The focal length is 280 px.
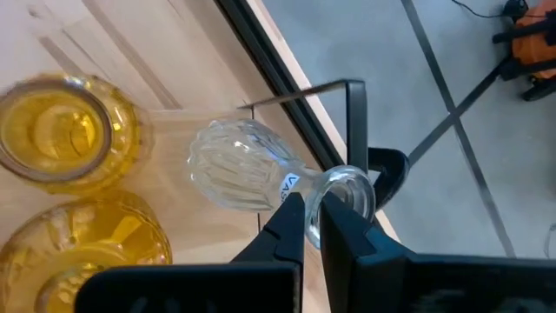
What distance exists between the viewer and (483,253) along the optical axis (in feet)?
6.551

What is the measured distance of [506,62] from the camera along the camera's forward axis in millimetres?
1915

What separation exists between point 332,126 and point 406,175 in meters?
0.101

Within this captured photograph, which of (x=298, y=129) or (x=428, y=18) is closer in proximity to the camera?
(x=298, y=129)

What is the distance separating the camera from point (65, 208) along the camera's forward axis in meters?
0.129

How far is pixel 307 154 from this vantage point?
12.61 inches

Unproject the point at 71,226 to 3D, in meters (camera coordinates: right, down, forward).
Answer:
(-0.094, 0.030, 0.124)

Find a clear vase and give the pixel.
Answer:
(248,169)

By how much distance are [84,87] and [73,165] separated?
0.029 metres

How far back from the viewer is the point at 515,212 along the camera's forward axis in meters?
2.144

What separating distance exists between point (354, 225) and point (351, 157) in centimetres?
5.2

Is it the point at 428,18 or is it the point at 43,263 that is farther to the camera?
the point at 428,18

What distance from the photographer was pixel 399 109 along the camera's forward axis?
5.021 feet

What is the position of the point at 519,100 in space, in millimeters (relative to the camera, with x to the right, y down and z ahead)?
(1721, -415, 2042)

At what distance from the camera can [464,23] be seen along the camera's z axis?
1.716 metres

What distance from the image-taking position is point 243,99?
0.935 ft

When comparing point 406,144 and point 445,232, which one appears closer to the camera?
point 406,144

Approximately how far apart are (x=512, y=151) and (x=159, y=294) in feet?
8.672
